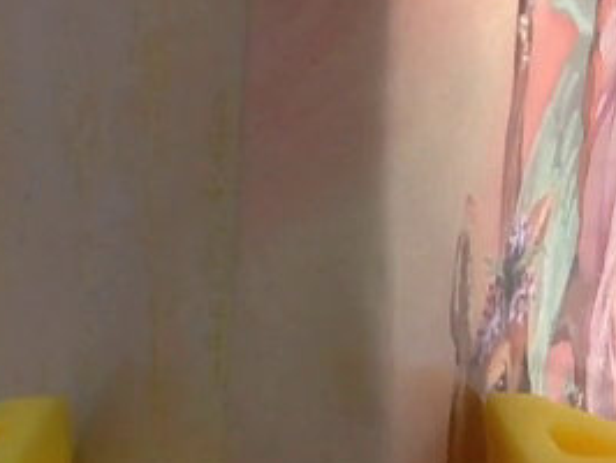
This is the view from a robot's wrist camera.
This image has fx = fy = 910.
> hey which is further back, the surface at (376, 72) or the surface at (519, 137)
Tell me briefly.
The surface at (519, 137) is more distant.
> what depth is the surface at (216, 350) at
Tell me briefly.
That's 3.2 inches.
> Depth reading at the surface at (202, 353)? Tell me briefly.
3.2 inches, roughly.
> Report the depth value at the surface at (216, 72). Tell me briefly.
Around 3.1 inches.
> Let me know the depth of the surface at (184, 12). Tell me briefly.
About 3.2 inches.
